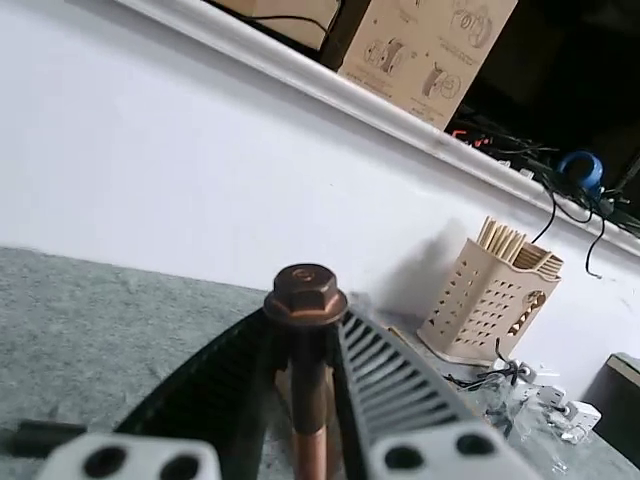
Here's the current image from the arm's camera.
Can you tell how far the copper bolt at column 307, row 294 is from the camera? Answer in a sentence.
Its depth is about 113 millimetres.
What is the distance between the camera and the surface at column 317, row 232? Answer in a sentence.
It's roughly 580 millimetres from the lens.
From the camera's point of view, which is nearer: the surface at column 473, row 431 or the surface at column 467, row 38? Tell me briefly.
Going with the surface at column 473, row 431.
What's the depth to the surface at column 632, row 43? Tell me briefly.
Estimated at 1150 millimetres.
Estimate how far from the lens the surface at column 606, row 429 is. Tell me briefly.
About 1385 millimetres from the camera.
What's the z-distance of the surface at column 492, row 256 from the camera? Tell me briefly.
About 632 millimetres.
